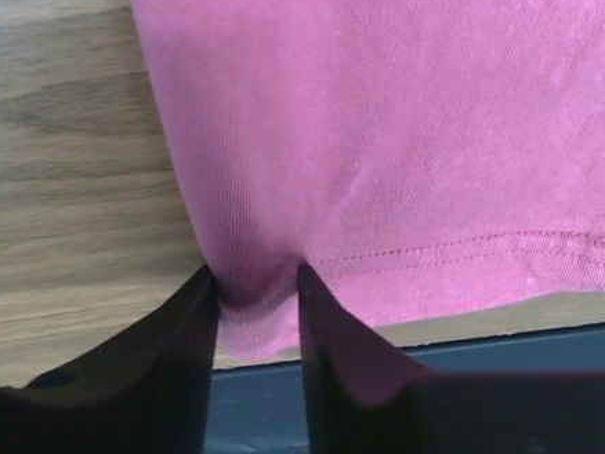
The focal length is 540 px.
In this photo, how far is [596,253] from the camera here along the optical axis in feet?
0.53

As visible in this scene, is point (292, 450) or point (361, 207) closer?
point (361, 207)

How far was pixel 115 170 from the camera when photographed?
0.12 m

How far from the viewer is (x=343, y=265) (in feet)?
0.49

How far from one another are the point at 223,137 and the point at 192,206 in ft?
0.07

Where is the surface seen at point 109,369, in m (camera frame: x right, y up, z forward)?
(-0.028, -0.021, 0.077)

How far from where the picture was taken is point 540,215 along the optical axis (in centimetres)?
14.9

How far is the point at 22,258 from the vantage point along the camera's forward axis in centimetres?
13.2

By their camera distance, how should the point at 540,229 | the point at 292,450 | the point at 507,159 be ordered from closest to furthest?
the point at 507,159
the point at 540,229
the point at 292,450

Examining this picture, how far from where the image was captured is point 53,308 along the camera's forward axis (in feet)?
0.49

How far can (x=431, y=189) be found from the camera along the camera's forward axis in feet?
0.44

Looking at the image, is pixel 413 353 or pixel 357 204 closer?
pixel 357 204

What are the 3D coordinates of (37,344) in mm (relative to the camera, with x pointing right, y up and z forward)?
(-80, -35, 160)

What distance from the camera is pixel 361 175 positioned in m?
0.13

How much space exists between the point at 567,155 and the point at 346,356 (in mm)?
85

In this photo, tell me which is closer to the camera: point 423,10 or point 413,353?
point 423,10

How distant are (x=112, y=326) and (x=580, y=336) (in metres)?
0.17

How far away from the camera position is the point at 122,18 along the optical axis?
93 millimetres

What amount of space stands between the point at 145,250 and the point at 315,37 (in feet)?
0.23

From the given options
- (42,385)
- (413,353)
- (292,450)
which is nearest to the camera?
(42,385)

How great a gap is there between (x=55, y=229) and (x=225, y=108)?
54mm

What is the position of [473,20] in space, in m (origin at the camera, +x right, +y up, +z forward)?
(0.033, 0.040, 0.104)
